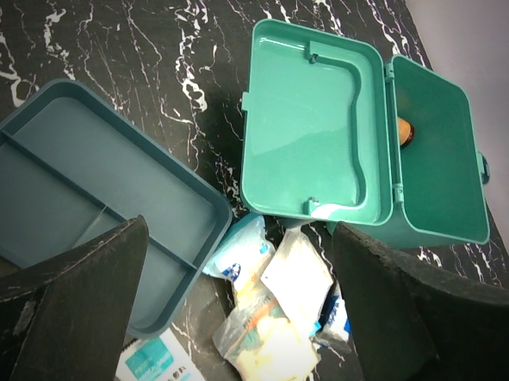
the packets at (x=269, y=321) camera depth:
347 mm.
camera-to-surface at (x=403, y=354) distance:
85 mm.
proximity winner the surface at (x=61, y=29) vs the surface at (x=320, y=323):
The surface at (x=61, y=29).
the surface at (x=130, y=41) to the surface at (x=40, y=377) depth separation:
296 mm.
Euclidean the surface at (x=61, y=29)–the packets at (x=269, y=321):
369 mm.
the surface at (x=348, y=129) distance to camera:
379 mm.
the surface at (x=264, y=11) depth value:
485 mm.
